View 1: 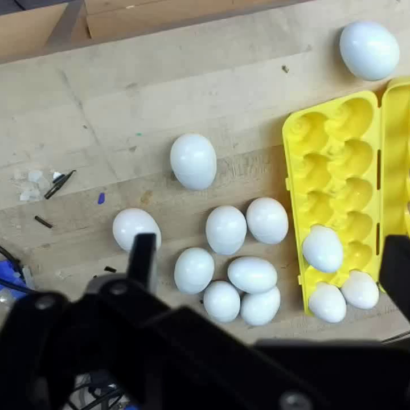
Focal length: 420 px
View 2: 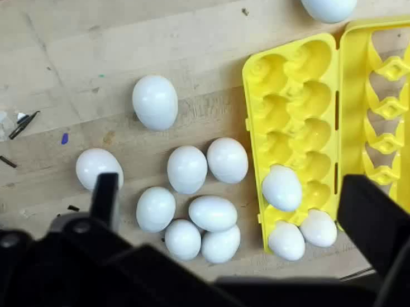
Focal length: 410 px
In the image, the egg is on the right.
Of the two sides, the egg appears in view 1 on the right.
